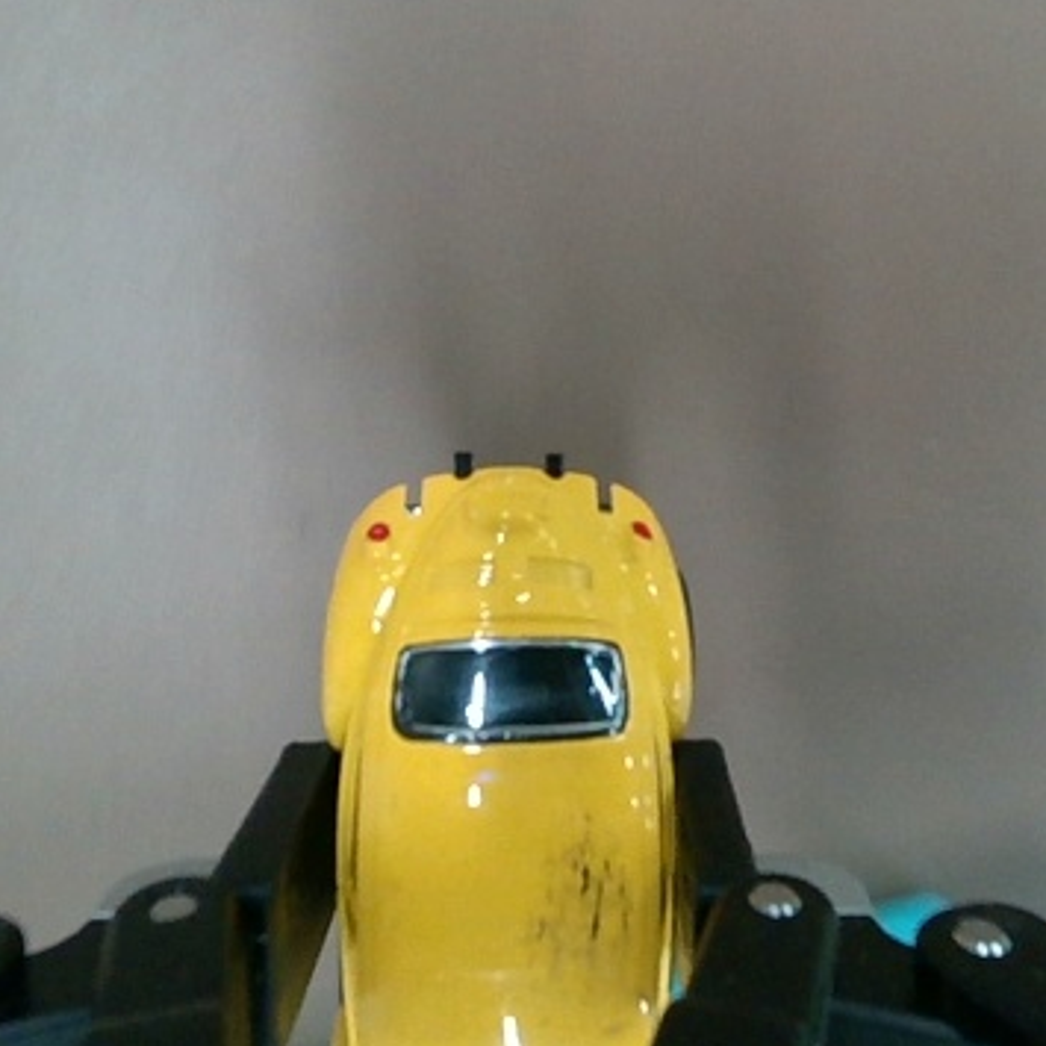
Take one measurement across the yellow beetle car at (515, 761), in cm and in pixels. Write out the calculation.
Actual size ≈ 3.9 cm
Edges: (343, 761), (670, 761)
Apparent size = 670 − 343 = 327 px
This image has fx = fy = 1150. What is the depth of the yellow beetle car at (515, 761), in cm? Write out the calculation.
Depth = focal length × actual size ÷ apparent size = 1150 × 3.9 ÷ 327 = 13.7 cm
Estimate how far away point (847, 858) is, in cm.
35.4
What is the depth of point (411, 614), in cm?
13.7
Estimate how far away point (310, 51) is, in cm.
29.3
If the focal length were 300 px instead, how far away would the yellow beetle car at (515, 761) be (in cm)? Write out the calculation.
Depth = focal length × actual size ÷ apparent size = 300 × 3.9 ÷ 327 = 3.6 cm
